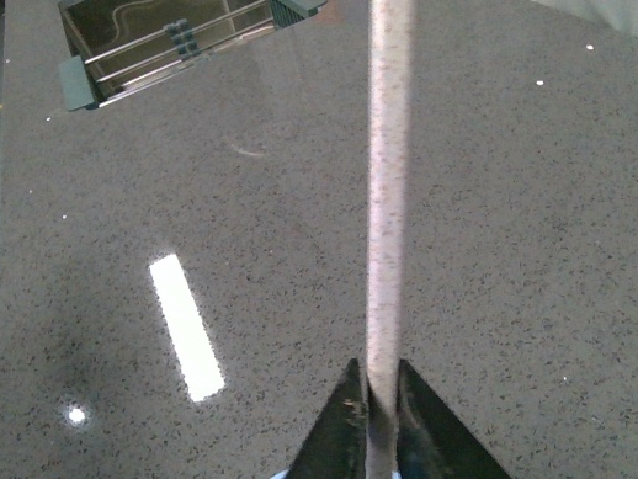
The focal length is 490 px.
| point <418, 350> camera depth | 29.2 cm |
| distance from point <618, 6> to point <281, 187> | 39.1 cm |
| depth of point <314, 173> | 44.3 cm |
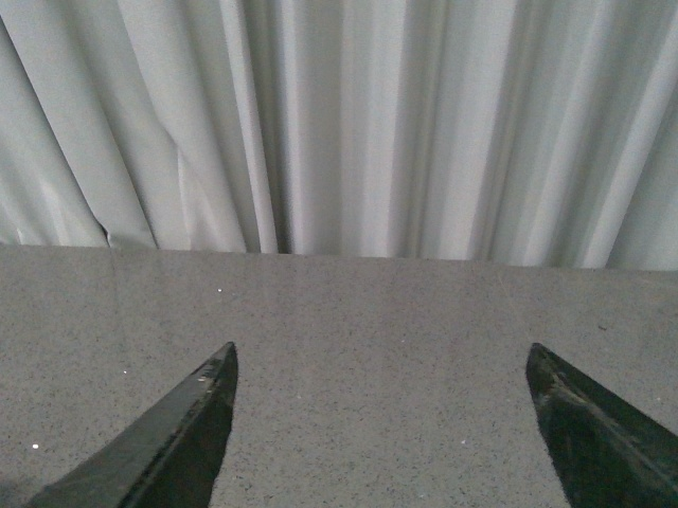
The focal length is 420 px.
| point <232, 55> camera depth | 54.2 cm |
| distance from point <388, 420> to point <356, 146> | 40.7 cm |
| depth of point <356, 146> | 64.8 cm |
